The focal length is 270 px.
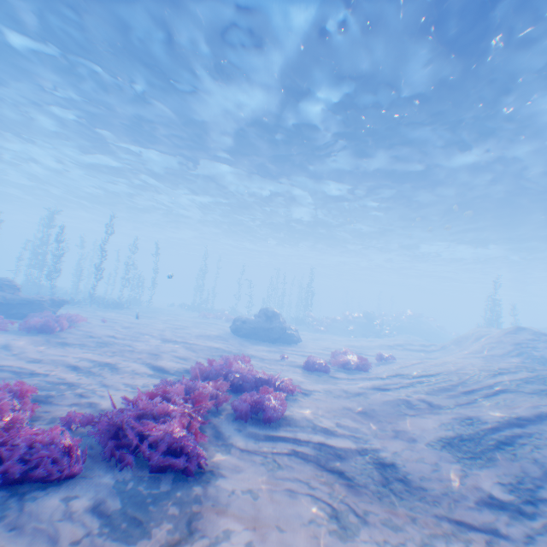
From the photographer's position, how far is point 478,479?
4258 millimetres

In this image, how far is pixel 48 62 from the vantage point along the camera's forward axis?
13680mm

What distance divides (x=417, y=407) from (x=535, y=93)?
13.8 metres

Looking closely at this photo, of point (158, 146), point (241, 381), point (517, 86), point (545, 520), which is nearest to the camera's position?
point (545, 520)

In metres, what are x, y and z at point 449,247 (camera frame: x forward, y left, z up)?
(34.22, -21.97, 3.26)

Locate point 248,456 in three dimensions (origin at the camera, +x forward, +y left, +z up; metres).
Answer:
(4.54, 0.42, -3.04)

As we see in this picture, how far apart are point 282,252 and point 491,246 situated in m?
32.5

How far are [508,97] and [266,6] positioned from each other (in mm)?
10713

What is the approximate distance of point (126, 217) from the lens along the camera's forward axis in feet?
146

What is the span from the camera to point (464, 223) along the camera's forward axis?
26.0 m

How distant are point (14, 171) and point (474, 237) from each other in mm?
50829

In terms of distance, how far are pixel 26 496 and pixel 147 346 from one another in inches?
344

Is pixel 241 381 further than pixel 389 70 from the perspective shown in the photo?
No

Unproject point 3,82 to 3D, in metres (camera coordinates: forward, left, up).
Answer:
(15.69, 15.47, 10.96)

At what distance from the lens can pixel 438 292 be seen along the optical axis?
7956cm

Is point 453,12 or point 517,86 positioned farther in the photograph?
point 517,86

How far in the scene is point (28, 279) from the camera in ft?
83.1

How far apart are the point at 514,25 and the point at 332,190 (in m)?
14.5

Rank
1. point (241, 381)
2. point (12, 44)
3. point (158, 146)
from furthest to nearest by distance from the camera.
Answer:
point (158, 146) → point (12, 44) → point (241, 381)

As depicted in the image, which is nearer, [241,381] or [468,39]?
[241,381]

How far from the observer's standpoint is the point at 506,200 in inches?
805

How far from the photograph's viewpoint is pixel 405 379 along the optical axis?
9.16 meters

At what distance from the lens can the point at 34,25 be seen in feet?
38.3
